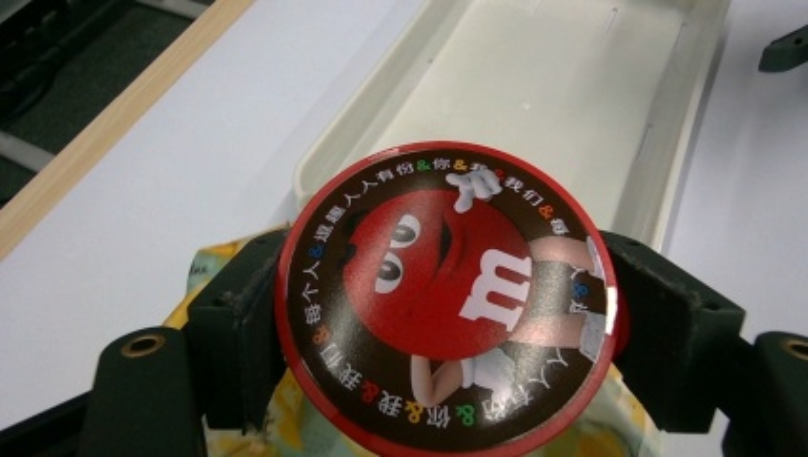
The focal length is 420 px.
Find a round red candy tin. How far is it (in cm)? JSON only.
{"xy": [446, 290], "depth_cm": 7.3}
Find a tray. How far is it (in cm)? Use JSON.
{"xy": [559, 80], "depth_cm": 32.2}
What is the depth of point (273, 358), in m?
0.076
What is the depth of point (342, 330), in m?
0.071
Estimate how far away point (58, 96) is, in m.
1.505
